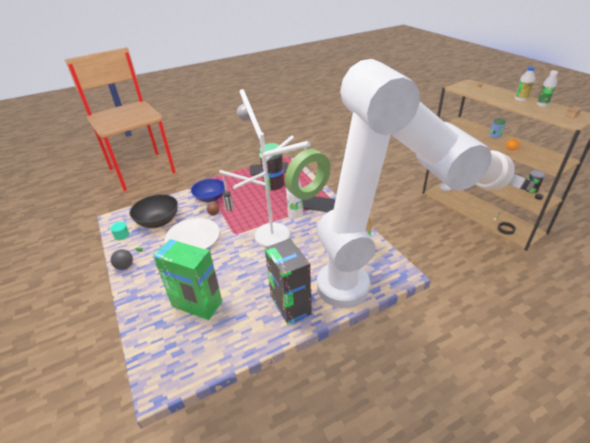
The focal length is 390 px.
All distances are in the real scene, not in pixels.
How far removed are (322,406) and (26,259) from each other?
1.942m

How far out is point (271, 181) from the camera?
4.180ft

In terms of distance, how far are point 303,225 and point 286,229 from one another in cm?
6.1

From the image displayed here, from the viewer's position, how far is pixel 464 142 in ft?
2.315

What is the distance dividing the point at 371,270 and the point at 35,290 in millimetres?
1976

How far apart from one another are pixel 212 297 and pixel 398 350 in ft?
3.721

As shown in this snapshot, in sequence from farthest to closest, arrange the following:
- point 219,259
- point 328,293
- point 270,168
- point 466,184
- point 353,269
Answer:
point 270,168, point 219,259, point 328,293, point 353,269, point 466,184

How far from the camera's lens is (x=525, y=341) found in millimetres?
1732

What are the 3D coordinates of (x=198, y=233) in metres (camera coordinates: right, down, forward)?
(-0.284, 0.034, 1.140)

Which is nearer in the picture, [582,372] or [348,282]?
[348,282]

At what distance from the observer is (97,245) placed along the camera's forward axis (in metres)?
2.380

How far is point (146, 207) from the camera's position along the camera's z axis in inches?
47.90

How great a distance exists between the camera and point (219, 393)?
1606 millimetres

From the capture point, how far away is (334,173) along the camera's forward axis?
114.75 inches

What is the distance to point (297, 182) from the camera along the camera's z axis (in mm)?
864

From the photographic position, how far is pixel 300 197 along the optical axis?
0.893 meters

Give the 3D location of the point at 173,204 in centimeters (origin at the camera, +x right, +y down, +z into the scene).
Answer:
(-38.0, -5.3, 121.3)

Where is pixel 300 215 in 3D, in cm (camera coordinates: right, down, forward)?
(1.8, -1.8, 118.1)

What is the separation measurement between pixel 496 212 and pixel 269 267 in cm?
207.2

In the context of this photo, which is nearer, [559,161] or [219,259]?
[219,259]

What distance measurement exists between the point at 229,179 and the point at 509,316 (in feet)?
4.802

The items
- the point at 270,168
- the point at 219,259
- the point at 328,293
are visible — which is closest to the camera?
the point at 328,293
